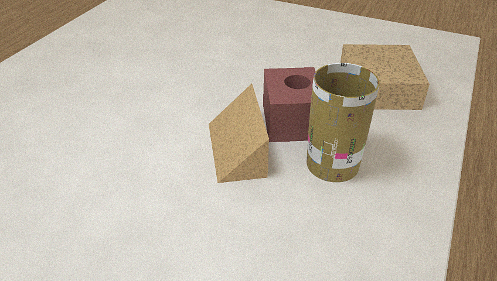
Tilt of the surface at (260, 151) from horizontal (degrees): 90°
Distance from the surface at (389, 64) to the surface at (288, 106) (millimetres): 209 mm
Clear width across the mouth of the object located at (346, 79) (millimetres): 70 mm
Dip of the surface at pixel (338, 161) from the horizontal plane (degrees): 88°
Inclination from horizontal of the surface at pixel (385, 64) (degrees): 0°
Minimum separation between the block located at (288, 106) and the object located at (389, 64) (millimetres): 56 mm
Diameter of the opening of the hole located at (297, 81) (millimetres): 36 mm
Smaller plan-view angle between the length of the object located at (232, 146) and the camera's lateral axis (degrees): 81°
